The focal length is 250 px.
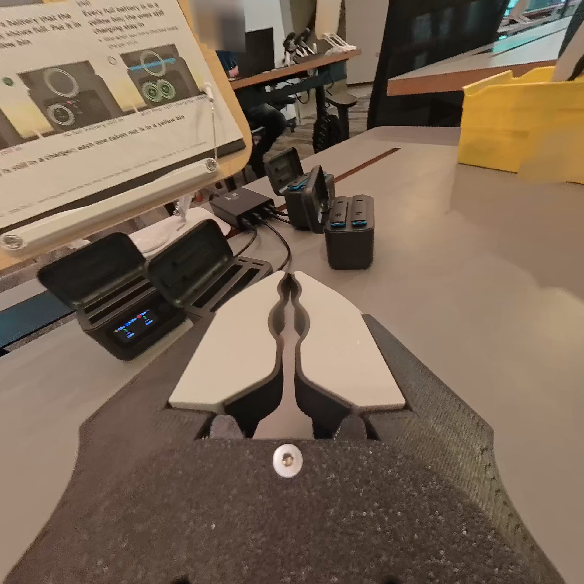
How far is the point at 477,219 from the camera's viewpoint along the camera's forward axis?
291mm

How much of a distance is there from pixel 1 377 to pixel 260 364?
0.333 metres

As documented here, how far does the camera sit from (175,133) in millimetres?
269

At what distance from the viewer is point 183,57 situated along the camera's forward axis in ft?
0.878

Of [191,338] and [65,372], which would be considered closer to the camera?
[191,338]

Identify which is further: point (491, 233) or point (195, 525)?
point (491, 233)

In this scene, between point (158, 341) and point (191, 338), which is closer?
point (191, 338)

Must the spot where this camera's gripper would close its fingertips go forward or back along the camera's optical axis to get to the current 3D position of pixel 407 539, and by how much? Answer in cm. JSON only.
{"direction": "back", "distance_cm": 10.4}

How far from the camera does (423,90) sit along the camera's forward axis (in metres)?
0.572

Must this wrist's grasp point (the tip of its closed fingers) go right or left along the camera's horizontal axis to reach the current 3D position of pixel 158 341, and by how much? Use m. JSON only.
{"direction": "left", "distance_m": 0.131}

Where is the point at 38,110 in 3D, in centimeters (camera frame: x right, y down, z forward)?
(-22.6, -16.2, 21.9)

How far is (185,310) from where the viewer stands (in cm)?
19.4

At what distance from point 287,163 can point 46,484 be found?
15.21 inches

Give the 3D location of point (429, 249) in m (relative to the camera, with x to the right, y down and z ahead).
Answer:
(0.151, -0.047, 0.268)

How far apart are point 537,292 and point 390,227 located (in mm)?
159

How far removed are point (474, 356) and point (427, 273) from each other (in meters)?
0.093

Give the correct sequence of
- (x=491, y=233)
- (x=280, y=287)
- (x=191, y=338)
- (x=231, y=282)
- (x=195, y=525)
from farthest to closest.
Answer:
(x=491, y=233)
(x=231, y=282)
(x=280, y=287)
(x=191, y=338)
(x=195, y=525)

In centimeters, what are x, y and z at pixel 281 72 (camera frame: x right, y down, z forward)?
(-6.1, -130.5, 145.7)

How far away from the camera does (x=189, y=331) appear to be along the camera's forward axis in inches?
3.36

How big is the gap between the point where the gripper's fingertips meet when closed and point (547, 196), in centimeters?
36.4

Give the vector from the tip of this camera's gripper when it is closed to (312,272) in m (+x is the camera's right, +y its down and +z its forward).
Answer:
(0.025, -0.012, 0.133)

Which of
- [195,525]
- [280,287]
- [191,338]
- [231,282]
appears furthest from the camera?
[231,282]

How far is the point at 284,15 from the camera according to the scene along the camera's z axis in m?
4.211

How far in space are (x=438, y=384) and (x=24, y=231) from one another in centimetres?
31.3

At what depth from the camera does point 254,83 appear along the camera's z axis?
54.41 inches

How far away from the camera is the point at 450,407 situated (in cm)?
6.4

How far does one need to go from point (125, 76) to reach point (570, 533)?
0.457 m
